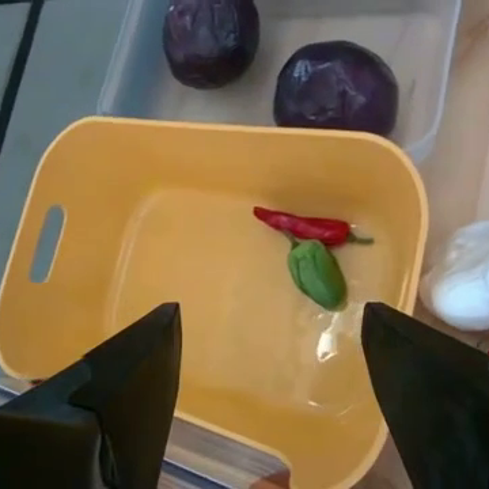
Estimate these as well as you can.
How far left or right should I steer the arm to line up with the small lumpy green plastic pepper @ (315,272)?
3.5 centimeters to the right

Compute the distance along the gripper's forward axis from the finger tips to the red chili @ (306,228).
14.2 centimeters

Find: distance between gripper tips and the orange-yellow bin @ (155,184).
20.0 centimeters

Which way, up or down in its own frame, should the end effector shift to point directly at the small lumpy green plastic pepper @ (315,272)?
down

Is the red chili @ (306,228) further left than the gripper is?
no

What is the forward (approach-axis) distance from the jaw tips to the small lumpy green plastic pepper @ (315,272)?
12.0 centimeters

